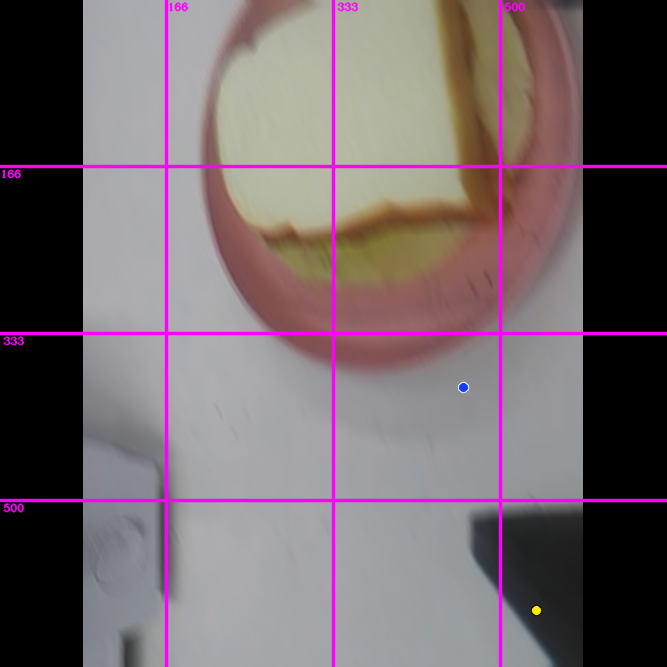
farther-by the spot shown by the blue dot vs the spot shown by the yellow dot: 31.0 centimeters
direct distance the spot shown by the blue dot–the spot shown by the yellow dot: 31.2 centimeters
